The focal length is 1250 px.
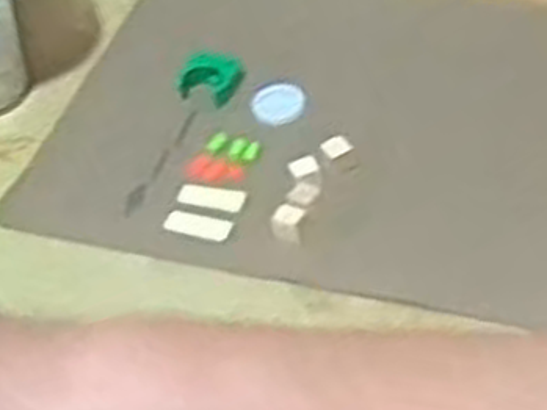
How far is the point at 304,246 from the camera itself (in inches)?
19.81

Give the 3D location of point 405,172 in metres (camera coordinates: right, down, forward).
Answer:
(0.056, -0.014, 0.531)

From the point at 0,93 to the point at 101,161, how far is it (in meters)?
0.062

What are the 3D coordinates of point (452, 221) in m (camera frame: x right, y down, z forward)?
(0.073, 0.007, 0.509)

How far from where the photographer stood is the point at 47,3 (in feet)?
2.124

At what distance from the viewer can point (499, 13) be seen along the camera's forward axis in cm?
61.1

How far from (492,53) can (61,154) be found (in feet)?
0.672

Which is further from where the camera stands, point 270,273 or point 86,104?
point 86,104

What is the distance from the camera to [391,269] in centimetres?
49.4

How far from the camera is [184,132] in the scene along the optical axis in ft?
1.856

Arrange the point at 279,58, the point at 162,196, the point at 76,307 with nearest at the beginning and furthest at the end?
the point at 76,307 < the point at 162,196 < the point at 279,58

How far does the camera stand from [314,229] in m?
0.509

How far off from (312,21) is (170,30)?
0.070m

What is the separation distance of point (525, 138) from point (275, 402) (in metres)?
0.304

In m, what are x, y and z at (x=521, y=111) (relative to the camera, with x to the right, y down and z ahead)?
(0.110, -0.041, 0.554)

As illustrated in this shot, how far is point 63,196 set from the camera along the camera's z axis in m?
0.543

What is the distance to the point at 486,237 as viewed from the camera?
503 mm

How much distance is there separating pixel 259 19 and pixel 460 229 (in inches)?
6.78

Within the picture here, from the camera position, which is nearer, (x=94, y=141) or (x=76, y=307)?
(x=76, y=307)

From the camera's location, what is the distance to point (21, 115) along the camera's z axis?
0.584m

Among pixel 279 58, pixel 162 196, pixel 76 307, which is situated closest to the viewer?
pixel 76 307

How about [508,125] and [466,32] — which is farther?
[466,32]

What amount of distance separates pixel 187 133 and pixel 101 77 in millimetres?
64
